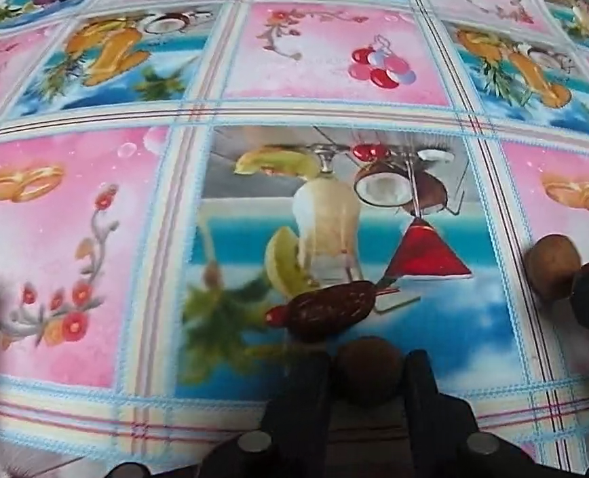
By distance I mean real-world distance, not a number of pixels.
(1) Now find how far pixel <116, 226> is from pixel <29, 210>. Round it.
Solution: 2 inches
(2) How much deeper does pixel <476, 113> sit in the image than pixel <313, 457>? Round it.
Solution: 5 inches
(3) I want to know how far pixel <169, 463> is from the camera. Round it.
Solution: 4 inches
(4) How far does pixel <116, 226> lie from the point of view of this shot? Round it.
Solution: 6 inches
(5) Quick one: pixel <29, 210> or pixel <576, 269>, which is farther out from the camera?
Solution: Pixel <29, 210>
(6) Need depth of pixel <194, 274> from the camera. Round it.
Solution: 6 inches
